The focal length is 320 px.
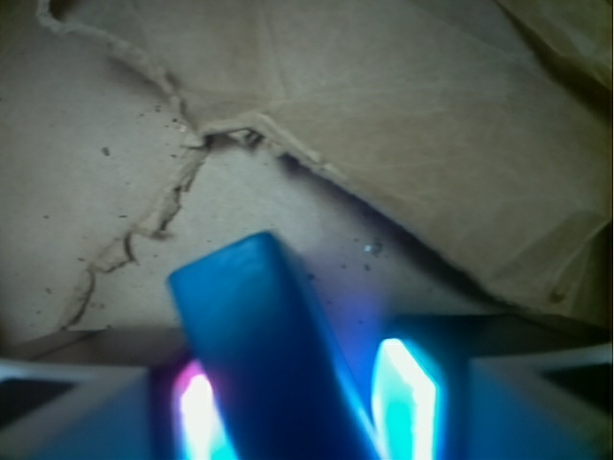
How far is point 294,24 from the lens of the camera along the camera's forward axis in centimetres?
7.8

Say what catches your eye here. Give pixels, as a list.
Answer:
- blue block (264, 354)
